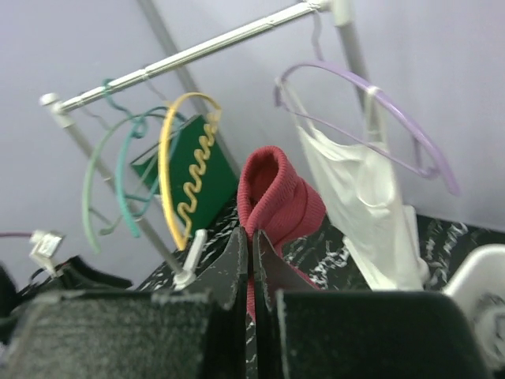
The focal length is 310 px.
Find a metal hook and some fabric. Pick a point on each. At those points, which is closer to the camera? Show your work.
Metal hook: at (146, 78), depth ≈ 48.8 cm
Fabric: at (278, 204), depth ≈ 14.5 cm
Compare the depths: 14.5 < 48.8
Closer to the camera: fabric
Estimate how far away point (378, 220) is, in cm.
45.7
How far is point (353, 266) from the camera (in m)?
0.715
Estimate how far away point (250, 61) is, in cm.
78.4
